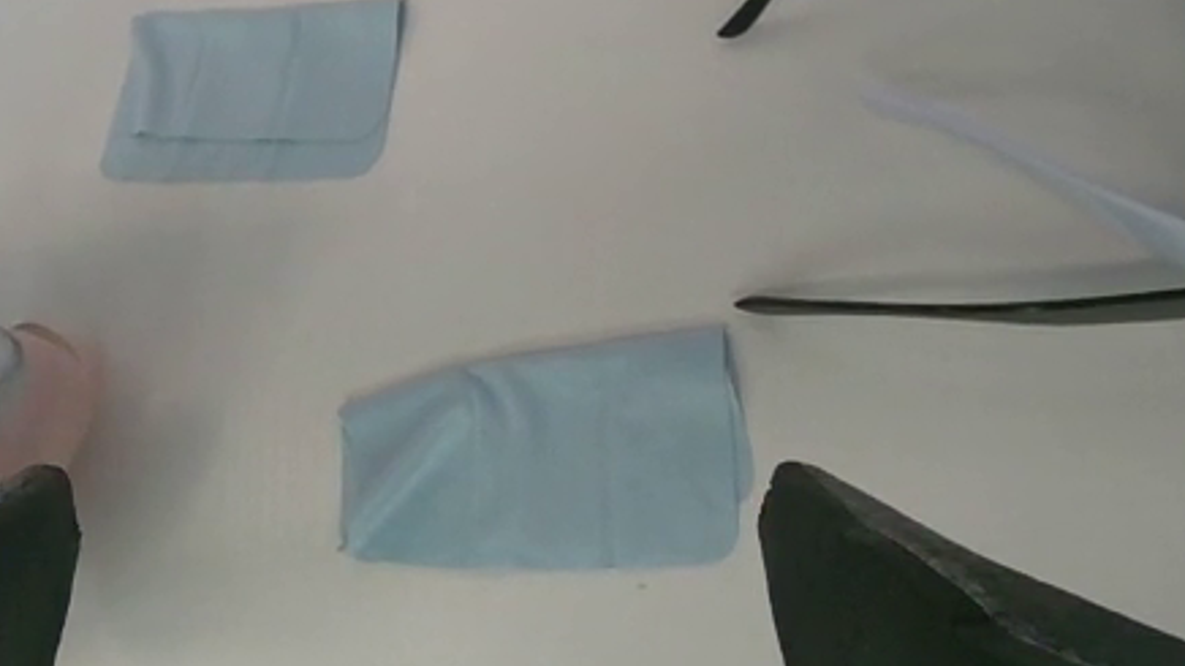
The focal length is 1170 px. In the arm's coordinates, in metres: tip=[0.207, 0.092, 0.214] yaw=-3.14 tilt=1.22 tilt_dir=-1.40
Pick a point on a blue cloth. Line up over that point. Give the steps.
Blue cloth: at (561, 458)
Going straight down, the gripper lands at: (734, 607)
Error right in the image ≈ -0.051 m
Error up in the image ≈ 0.049 m
Image right, in the arm's axes = (cos(yaw), sin(yaw)) = (cos(-3.14), sin(-3.14)) = (-1.000, -0.002)
Image up, in the arm's axes = (-sin(yaw), cos(yaw)) = (0.002, -1.000)
Move = error right × image right + error up × image up = -0.051 × (-1.000, -0.002) + 0.049 × (0.002, -1.000) = (0.051, -0.049) m
New position = tip + move = (0.207, 0.092) + (0.051, -0.049) = (0.258, 0.043) m
Distance to move = √(0.051² + (-0.049)²) = 0.071 m
Lined up before the move (within 0.02 m)? 0.071 ≥ 0.02, so no
